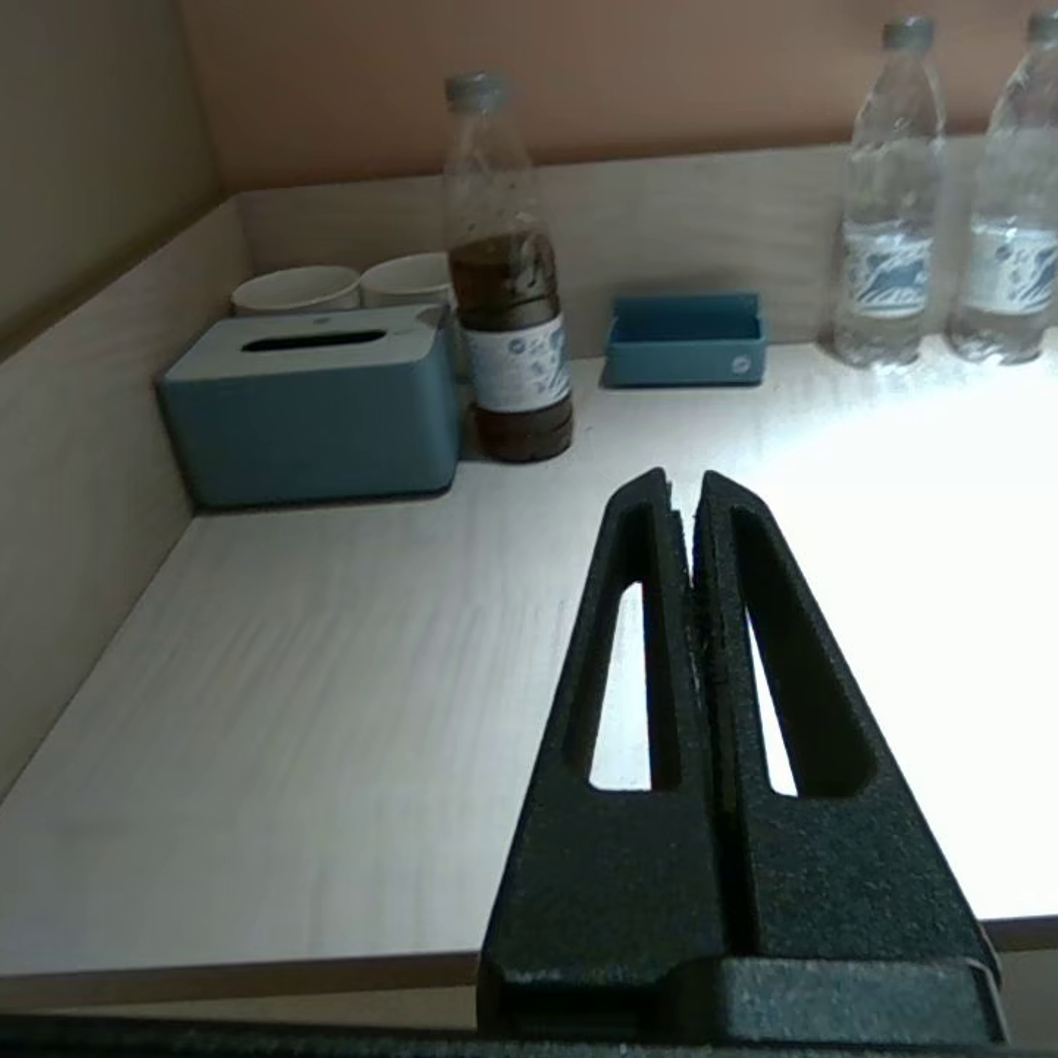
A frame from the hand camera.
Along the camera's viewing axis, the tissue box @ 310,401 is 55.0 centimetres out.
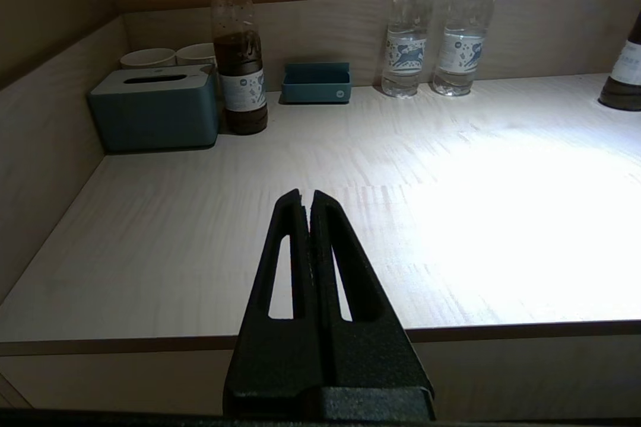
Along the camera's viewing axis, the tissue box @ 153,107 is 51.4 centimetres out.
